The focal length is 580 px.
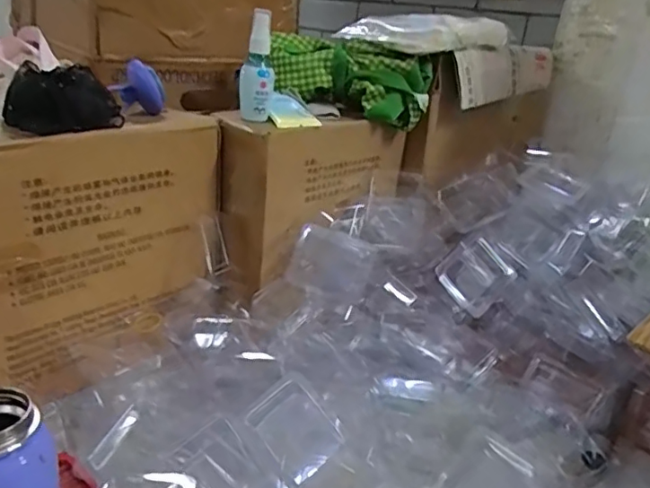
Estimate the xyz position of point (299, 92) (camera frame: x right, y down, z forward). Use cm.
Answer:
(-3.5, -20.4, 78.2)

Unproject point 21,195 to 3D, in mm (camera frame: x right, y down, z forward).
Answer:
(-266, -43, 503)

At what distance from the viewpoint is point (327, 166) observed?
0.729m

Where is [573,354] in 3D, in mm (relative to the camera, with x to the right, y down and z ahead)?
(298, 133, 702)

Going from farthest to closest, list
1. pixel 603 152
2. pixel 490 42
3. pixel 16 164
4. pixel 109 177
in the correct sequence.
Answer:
pixel 603 152
pixel 490 42
pixel 109 177
pixel 16 164

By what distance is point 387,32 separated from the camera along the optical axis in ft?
2.434

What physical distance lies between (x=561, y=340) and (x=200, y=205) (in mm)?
471

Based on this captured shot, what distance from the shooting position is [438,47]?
74.8cm

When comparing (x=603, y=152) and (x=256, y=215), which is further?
(x=603, y=152)

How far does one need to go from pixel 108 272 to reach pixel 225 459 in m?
0.232

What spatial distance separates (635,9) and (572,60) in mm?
118

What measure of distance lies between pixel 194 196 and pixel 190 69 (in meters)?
0.273

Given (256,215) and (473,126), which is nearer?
(256,215)

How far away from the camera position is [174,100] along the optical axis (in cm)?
83.1

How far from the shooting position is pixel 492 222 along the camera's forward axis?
0.727m

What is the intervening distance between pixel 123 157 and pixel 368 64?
1.138 feet

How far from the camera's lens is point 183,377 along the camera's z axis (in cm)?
61.0

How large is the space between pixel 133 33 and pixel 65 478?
1.804 feet

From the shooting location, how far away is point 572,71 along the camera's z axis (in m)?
1.022

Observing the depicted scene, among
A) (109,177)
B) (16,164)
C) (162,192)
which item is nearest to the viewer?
(16,164)

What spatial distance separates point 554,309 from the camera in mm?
724

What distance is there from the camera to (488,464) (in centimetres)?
51.6

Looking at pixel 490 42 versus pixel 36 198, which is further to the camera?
pixel 490 42
